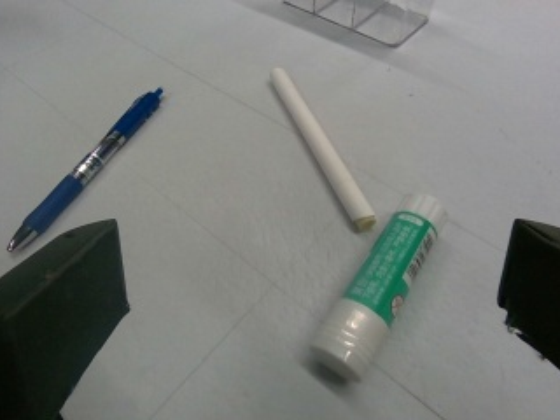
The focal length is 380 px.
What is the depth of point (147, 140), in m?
0.263
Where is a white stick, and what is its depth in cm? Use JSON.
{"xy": [336, 172], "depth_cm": 22.6}
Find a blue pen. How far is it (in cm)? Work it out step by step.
Pixel: (76, 179)
Opposite edges: (10, 251), (160, 90)
Size in the image = √((160 - 10)² + (251 - 90)²) = 220 px
Real size ≈ 14.5 cm
Distance from the camera = focal length · real size / size in the image = 380 · 14.5 / 220 = 25.0 cm
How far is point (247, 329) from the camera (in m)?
0.186
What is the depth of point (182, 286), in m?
0.201
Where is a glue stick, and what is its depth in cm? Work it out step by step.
Pixel: (354, 328)
Opposite edges: (359, 270), (405, 297)
Size in the image = √((405 - 359)² + (297 - 270)²) = 53 px
Real size ≈ 2.4 cm
Distance from the camera = focal length · real size / size in the image = 380 · 2.4 / 53 = 17.2 cm
